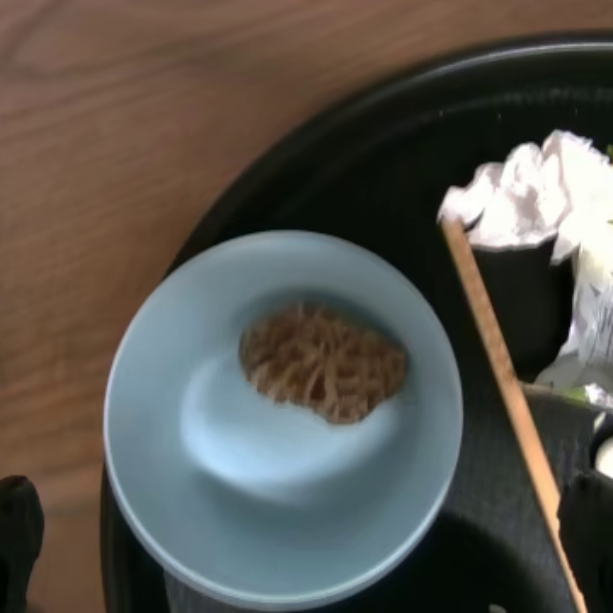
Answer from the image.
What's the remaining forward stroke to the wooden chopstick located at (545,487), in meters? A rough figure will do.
0.08m
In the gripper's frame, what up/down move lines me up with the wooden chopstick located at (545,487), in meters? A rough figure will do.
down by 0.08m
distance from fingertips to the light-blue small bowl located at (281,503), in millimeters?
132mm
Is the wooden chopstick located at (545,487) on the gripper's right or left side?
right
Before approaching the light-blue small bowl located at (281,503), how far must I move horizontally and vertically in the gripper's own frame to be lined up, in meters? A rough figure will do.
left by 0.01m; down by 0.09m
